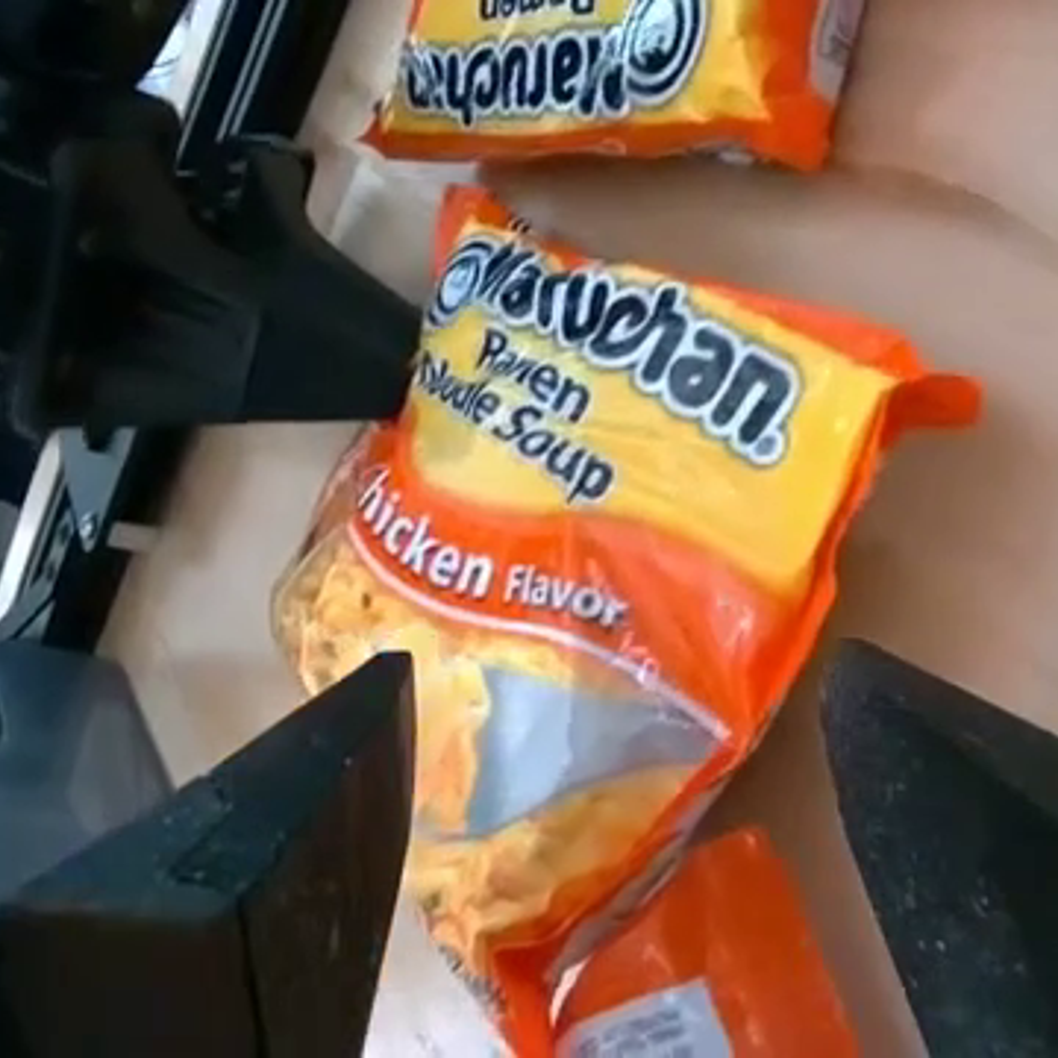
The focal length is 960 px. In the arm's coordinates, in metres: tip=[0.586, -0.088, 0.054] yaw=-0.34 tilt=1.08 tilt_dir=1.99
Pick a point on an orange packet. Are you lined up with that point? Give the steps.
Orange packet: at (636, 77)
Spot straight below the gripper: (776, 717)
Offset right in the picture: about -0.014 m
Offset up in the picture: about 0.114 m
Picture right, in the arm's axes = (cos(yaw), sin(yaw)) = (cos(-0.34), sin(-0.34)) = (0.943, -0.333)
Picture up, in the arm's axes = (-sin(yaw), cos(yaw)) = (0.333, 0.943)
Move = offset right * picture right + offset up * picture up = -0.014 * (0.943, -0.333) + 0.114 * (0.333, 0.943) = (0.025, 0.112) m
Target = tip + move = (0.586, -0.088) + (0.025, 0.112) = (0.611, 0.024) m
Length of the move = sqrt(0.025^2 + 0.112^2) = 0.115 m
Lined up (within 0.02 m)? 0.115 >= 0.02, so no
